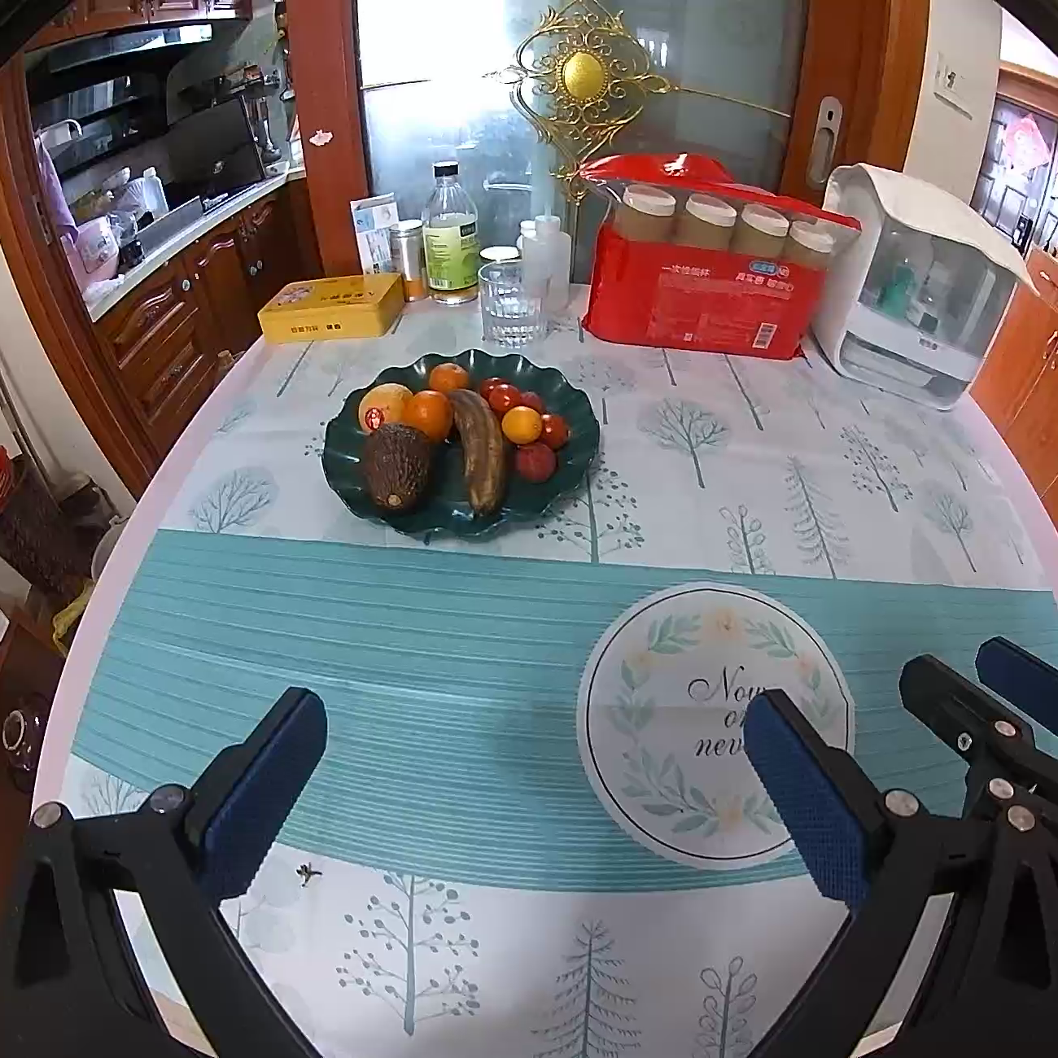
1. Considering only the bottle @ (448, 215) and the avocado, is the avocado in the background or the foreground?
the foreground
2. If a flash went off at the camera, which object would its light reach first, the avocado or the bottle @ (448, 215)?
the avocado
